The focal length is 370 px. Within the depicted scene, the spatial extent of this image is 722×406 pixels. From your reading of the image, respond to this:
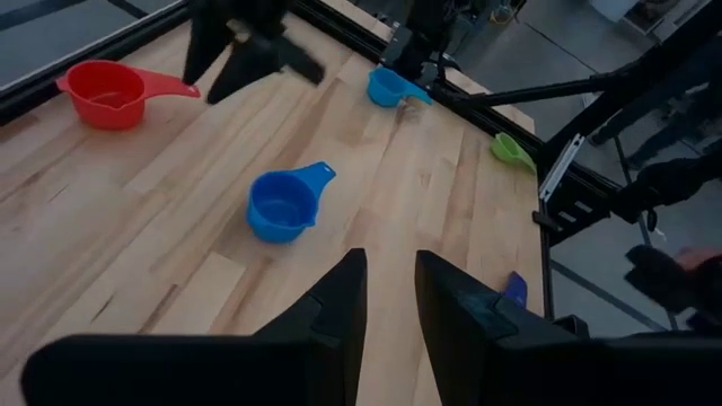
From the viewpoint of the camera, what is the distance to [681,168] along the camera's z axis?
73.7 cm

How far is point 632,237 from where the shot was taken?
268.1 centimetres

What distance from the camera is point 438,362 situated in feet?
0.280

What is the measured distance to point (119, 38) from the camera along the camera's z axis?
501 millimetres

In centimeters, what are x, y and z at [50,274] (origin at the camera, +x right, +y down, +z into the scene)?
(-28.7, 6.2, 33.1)

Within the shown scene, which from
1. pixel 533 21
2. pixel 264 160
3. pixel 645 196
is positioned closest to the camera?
pixel 264 160

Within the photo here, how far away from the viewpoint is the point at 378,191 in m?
0.568

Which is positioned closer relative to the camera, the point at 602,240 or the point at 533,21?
the point at 602,240

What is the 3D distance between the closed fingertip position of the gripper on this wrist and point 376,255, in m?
0.392

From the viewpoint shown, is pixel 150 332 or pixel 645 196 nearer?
pixel 150 332

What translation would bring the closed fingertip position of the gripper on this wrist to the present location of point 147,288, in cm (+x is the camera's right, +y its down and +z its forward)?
(-22.4, 6.1, 24.9)

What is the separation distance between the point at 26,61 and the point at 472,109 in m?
1.796

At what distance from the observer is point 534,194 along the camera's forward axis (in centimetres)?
75.2

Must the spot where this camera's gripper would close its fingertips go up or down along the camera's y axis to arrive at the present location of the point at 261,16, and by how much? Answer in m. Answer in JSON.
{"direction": "up", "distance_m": 0.192}

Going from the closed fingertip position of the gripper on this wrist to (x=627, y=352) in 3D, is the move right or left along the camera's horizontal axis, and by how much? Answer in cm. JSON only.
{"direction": "right", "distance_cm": 1.6}

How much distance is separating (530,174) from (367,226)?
0.462 m

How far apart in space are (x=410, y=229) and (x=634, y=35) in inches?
262.88

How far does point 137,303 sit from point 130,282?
2.3 centimetres

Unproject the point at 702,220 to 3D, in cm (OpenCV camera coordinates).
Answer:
(318.3, 12.6, 339.3)

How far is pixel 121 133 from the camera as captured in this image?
436mm

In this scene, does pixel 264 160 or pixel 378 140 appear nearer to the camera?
pixel 264 160

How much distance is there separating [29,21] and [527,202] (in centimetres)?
217.0

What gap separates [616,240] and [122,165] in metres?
3.004

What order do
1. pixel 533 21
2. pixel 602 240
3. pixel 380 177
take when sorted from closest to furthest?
pixel 380 177, pixel 602 240, pixel 533 21

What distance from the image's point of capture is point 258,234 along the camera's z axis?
1.419ft

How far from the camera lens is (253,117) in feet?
1.773

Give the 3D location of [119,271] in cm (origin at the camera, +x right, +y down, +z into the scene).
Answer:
(-24.0, 6.3, 35.6)
